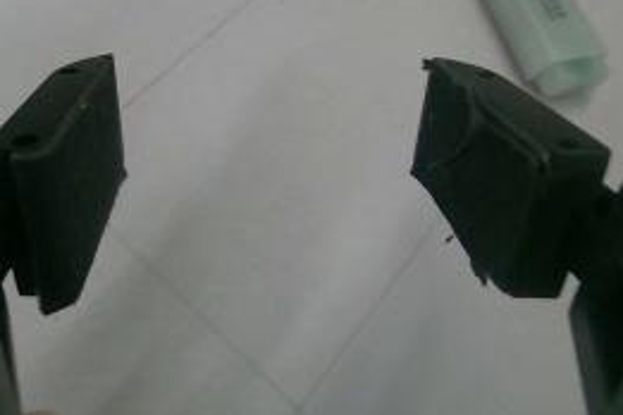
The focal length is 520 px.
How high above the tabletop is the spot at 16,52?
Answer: 0.0 inches
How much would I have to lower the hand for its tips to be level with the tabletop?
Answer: 1.9 inches
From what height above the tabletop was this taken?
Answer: 5.7 inches
